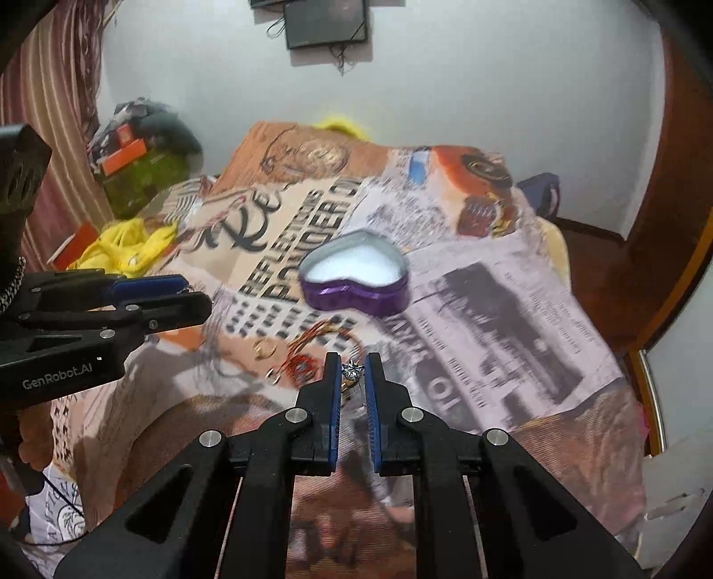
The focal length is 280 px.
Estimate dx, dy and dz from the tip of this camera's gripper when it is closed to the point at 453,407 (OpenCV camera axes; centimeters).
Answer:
(6.9, 3.8, 3.1)

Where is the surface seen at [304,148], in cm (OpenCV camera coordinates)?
(-10.3, -35.6, 59.9)

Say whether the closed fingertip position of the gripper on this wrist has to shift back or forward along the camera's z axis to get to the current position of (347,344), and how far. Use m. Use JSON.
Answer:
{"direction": "forward", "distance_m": 0.083}

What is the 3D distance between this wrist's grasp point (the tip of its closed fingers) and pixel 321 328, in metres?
0.103

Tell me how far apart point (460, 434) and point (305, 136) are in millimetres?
721

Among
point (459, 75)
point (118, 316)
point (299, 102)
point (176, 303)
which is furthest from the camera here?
point (299, 102)

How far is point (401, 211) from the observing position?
367mm

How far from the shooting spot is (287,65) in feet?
3.348

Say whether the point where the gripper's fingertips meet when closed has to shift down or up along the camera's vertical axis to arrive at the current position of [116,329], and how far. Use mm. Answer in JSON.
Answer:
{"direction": "up", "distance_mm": 22}

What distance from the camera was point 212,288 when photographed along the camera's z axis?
26.2 centimetres

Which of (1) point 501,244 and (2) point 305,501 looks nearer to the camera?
(2) point 305,501

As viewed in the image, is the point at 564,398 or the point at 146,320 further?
the point at 564,398

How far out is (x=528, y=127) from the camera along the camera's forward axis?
39.85 inches

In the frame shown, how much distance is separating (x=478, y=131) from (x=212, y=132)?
1517 millimetres

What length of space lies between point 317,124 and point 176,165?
0.929 metres

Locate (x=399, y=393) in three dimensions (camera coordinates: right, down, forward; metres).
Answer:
(0.018, 0.034, 0.089)

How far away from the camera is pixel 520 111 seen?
96.5 centimetres

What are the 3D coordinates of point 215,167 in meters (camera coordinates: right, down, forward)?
(-0.852, -0.819, 1.500)

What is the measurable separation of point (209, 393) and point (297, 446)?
0.461ft

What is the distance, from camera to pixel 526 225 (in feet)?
1.281

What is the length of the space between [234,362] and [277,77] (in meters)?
1.496

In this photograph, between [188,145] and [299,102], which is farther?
[188,145]

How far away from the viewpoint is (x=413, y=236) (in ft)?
1.097

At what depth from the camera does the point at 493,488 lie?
48mm

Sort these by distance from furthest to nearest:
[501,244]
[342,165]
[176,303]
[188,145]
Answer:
[188,145], [342,165], [501,244], [176,303]

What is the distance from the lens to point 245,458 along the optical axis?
64mm

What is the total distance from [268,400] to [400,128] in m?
1.420
